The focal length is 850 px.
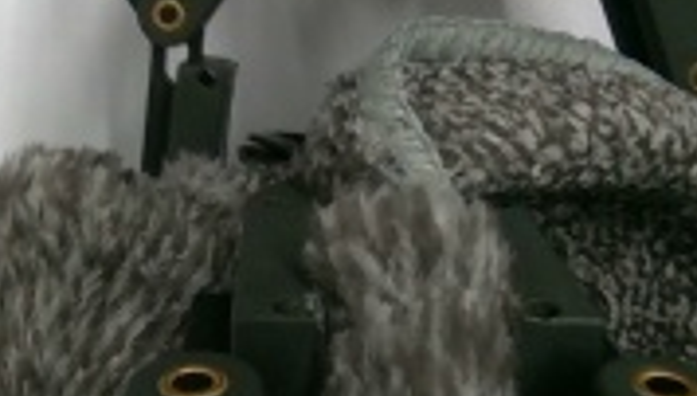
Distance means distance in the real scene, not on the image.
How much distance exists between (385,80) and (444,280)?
23 millimetres

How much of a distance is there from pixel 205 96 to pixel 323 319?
0.241ft

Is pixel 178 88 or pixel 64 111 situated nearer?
pixel 178 88

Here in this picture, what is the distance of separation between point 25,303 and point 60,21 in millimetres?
110

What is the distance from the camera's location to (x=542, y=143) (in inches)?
3.43

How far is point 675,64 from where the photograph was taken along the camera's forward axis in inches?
5.55

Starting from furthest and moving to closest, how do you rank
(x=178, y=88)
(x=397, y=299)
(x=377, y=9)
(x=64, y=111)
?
(x=377, y=9) > (x=64, y=111) > (x=178, y=88) > (x=397, y=299)

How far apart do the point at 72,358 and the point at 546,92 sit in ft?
0.188

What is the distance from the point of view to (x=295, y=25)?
19.3 centimetres

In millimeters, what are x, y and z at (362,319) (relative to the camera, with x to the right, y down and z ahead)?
(1, 10, 71)

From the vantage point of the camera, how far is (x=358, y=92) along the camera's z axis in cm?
8.5

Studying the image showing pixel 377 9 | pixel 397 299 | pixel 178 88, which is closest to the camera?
pixel 397 299

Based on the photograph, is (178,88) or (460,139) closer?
(460,139)

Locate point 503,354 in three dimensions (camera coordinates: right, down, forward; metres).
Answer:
(0.013, 0.013, 0.071)

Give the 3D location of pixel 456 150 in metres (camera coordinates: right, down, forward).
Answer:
(0.011, -0.005, 0.085)

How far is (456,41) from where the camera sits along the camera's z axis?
91 mm

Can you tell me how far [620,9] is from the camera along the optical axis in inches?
5.73

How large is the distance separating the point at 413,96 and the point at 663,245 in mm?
34

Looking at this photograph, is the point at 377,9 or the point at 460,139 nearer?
the point at 460,139

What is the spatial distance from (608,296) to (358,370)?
4.3cm

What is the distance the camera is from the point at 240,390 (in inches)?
2.62

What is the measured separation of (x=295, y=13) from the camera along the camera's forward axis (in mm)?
195

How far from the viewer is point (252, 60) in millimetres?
187
